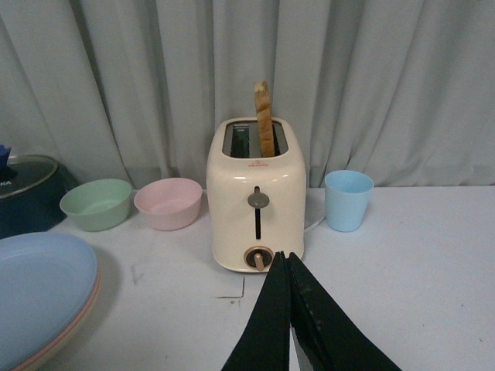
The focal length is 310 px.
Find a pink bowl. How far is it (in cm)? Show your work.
Pixel: (168, 202)
Opposite edges: (134, 204), (199, 204)
Span in pixels = 199 - 134 = 65 px
Actual span ≈ 11.4 cm
Distance = focal length · actual span / span in pixels = 310 · 11.4 / 65 = 54.4 cm
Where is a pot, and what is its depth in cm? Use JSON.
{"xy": [35, 182], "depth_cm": 50.0}
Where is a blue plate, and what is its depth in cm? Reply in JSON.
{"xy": [49, 270], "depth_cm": 43.8}
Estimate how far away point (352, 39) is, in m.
0.466
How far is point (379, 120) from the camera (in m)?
0.523
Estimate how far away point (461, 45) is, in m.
0.459
